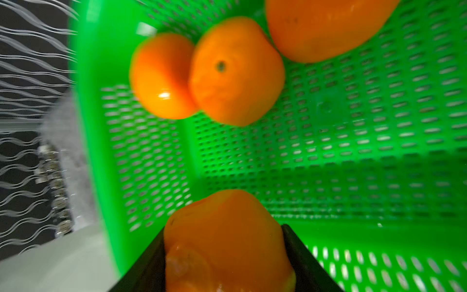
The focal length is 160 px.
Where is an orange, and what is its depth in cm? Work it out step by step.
Location: (237, 74)
Edge pixels: (206, 32), (263, 114)
Span in pixels = sqrt((263 - 206)**2 + (114 - 32)**2) = 100 px
Physical span ~ 7.4 cm
Distance from the camera = focal length * physical span / span in pixels = 160 * 7.4 / 100 = 11.8 cm
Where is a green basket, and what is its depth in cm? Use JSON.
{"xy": [351, 160], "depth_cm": 12.8}
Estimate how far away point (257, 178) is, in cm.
16.7
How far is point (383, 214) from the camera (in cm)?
12.1
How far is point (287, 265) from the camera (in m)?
0.066
